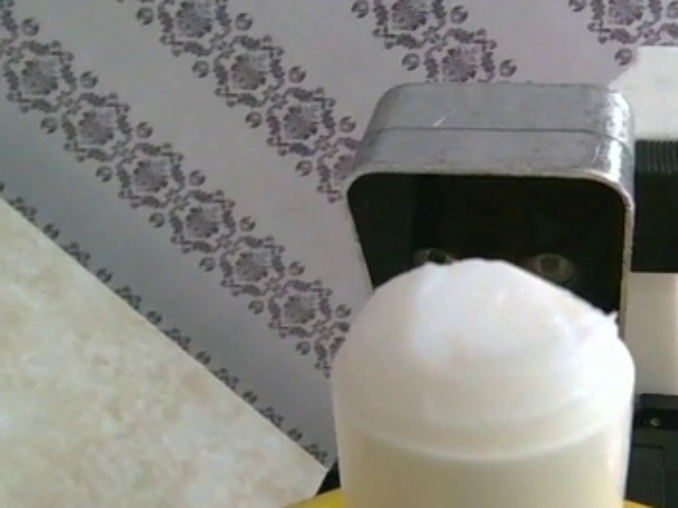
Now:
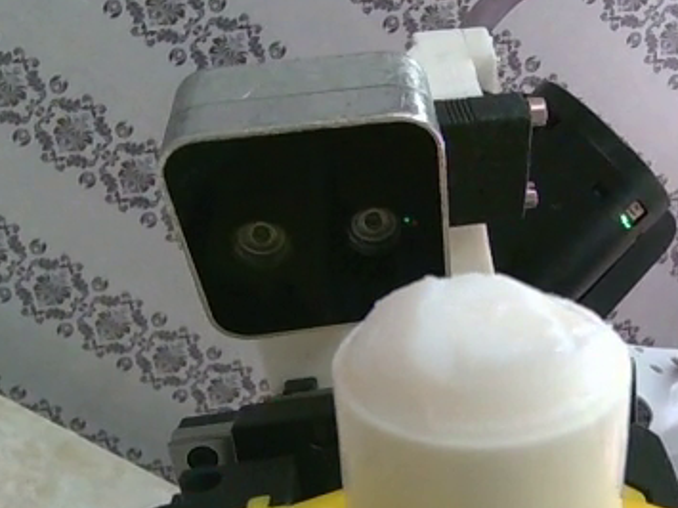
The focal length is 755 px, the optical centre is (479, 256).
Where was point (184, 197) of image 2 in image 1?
moved
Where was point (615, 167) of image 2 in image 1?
moved
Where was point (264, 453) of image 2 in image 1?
moved
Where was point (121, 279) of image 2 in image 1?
[268, 223]
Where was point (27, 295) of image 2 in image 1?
[179, 223]
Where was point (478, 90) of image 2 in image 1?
moved
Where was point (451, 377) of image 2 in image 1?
moved
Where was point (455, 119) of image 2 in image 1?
moved
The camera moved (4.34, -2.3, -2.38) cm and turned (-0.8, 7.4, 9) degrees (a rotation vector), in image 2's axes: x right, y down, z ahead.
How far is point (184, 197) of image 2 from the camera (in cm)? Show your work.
Same point in image 1: it moved, so can't triangulate
Depth ≈ 12.2 cm
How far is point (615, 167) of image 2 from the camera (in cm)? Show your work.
Same point in image 1: it moved, so can't triangulate
Depth ≈ 21.7 cm
